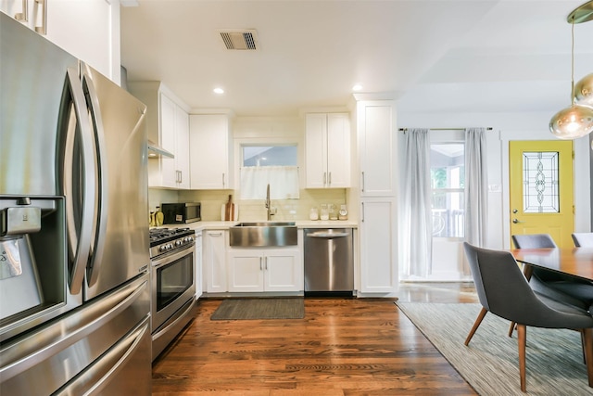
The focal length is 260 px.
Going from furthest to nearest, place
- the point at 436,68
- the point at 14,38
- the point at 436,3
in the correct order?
the point at 436,68, the point at 436,3, the point at 14,38

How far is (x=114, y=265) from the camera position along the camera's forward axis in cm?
114

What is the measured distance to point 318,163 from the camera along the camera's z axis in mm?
3611

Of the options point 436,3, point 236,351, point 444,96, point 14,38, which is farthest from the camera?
point 444,96

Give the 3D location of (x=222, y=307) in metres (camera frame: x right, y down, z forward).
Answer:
(-0.86, 1.28, 3.06)

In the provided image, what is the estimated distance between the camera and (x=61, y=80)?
0.88m

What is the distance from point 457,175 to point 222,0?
401 centimetres

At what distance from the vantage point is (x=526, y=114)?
162 inches

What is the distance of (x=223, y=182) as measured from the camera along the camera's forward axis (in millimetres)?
3641

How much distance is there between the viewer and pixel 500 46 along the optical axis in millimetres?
2637

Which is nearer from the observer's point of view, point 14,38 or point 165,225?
point 14,38

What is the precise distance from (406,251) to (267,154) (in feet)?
8.64

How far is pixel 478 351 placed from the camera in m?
2.13

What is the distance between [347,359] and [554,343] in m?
1.80

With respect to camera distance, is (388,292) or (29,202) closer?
(29,202)

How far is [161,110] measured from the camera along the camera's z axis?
9.45 ft

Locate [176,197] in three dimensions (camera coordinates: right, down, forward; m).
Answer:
(-1.78, -0.01, 3.88)

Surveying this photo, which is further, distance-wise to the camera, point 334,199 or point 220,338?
point 334,199

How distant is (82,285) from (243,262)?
239cm

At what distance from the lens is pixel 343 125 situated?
3602mm

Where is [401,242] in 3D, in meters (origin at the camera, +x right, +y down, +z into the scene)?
(1.64, 0.69, 4.07)

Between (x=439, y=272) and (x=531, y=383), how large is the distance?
2.41 metres

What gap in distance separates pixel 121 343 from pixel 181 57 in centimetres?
220
